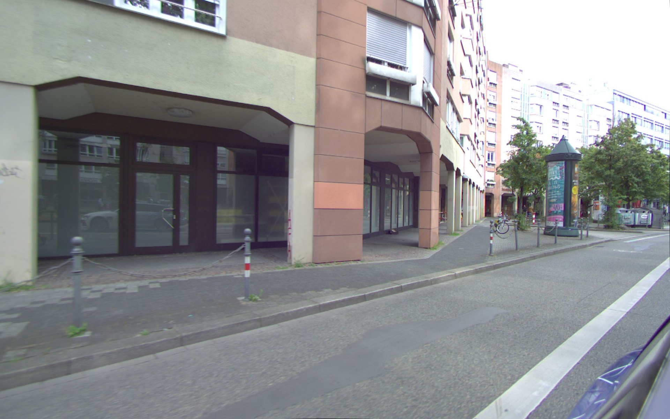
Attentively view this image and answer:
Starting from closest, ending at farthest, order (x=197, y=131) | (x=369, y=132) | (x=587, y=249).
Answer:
1. (x=197, y=131)
2. (x=369, y=132)
3. (x=587, y=249)

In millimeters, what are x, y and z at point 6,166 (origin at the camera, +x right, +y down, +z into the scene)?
(-5101, -595, 5451)

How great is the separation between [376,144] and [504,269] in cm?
546

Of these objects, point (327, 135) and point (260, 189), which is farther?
point (260, 189)

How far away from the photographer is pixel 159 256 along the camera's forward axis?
334 inches

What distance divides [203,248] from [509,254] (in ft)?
29.7

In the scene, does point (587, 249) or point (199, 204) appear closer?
point (199, 204)

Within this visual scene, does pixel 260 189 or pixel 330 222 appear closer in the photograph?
pixel 330 222

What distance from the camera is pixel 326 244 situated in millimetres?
8168

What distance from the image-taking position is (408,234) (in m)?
15.4

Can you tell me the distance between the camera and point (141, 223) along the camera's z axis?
28.9 feet

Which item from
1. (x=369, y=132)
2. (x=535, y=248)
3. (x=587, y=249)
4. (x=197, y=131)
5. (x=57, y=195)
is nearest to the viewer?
(x=57, y=195)

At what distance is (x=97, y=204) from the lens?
8.33 meters

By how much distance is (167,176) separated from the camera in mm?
9106

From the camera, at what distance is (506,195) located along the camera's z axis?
53.7 meters

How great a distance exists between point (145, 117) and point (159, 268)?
13.1 ft

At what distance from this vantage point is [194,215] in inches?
370

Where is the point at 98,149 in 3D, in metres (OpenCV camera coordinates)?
(-7.69, -1.77, 11.46)

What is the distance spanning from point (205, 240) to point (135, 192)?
6.84 ft

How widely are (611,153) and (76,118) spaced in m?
32.7

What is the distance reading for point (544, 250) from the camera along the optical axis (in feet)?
38.8

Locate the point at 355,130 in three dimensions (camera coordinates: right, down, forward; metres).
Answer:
(0.62, -1.78, 8.55)

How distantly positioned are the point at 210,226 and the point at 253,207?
4.37 ft
